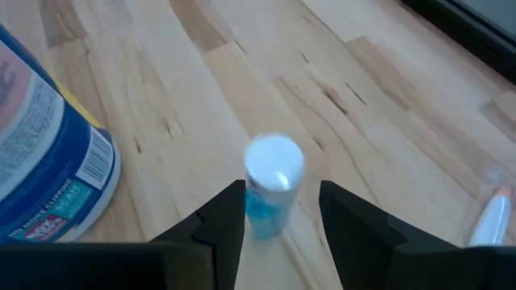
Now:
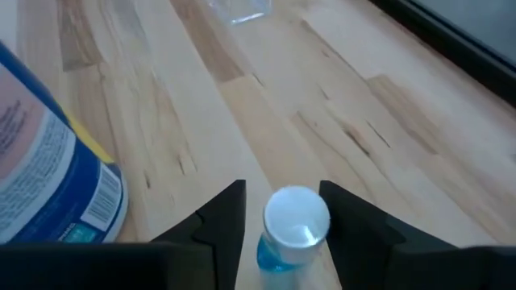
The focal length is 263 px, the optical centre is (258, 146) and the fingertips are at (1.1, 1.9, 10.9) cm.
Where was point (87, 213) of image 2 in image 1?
[82, 171]
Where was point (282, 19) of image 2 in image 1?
out of view
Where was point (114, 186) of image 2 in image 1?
[106, 149]
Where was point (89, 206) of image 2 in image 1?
[83, 164]
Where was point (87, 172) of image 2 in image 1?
[78, 133]
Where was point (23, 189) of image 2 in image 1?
[20, 143]
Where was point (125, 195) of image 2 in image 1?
[117, 158]
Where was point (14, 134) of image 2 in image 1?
[6, 93]
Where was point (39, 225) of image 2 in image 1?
[38, 177]
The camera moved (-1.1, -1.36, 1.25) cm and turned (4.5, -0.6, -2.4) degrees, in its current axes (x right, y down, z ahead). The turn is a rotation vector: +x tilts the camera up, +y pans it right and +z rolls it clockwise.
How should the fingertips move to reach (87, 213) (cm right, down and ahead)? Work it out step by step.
Same point in image 1: (82, 171)
Lens distortion: small
Corrected for the turn = (82, 171) rotated by (-4.5, 0.6, 2.4) degrees = (83, 184)
Shift in y = 184 - 213 = -29 px
Pixels from centre = 184 - 146 = 38 px
Depth = (focal length * move down - pixels from centre * move ahead) / shift = (263 * (-1.36) - 38 * 1.25) / (-29) = (-357.68 - 47.5) / (-29) = -405.18 / (-29) = 14.0 cm
Right of the camera ~ -9.2 cm
Down from the camera ~ 3.7 cm
From the fingertips = (right, down, depth) - fingertips = (-9.2, 3.7, 14.0) - (1.1, 1.9, 10.9) = (-10.3, 1.8, 3.1) cm
Is that point where the fingertips would close? no
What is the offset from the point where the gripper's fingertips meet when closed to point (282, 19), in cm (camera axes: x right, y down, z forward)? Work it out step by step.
Same point in image 1: out of view, so can't triangulate
Depth by eye ~ 30.8 cm
Right of the camera = (x - centre x) * depth / focal length = (282 - 258) * 30.8 / 263 = 2.8 cm
Down from the camera = (y - centre y) * depth / focal length = (19 - 146) * 30.8 / 263 = -14.9 cm
From the fingertips = (right, down, depth) - fingertips = (2.8, -14.9, 30.8) - (1.1, 1.9, 10.9) = (1.7, -16.8, 19.9) cm
Is that point where the fingertips would close? no
